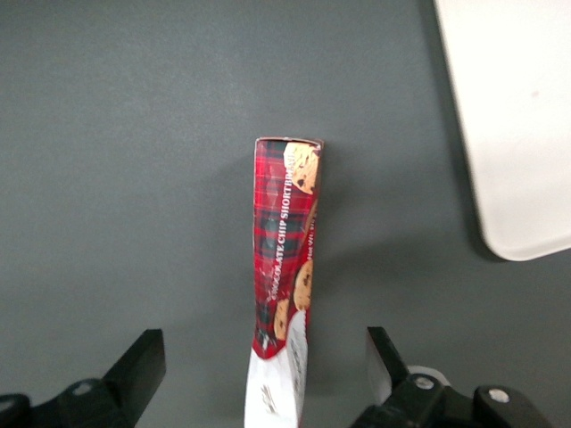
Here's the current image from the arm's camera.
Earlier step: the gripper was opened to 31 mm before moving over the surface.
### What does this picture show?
A narrow cookie box lies on a plain grey surface between two black gripper fingers, with part of a pale, round-cornered tray at the upper right.

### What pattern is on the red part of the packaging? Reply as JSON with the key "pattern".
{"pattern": "tartan plaid"}

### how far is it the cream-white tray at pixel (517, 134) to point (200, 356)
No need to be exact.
Roughly 346 millimetres.

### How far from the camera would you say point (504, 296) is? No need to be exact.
Roughly 321 millimetres.

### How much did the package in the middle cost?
Can't tell from the photo.

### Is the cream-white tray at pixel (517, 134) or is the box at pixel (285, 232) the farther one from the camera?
The cream-white tray.

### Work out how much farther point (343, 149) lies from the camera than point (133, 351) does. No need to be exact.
Roughly 167 millimetres.

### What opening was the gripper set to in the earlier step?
31 mm

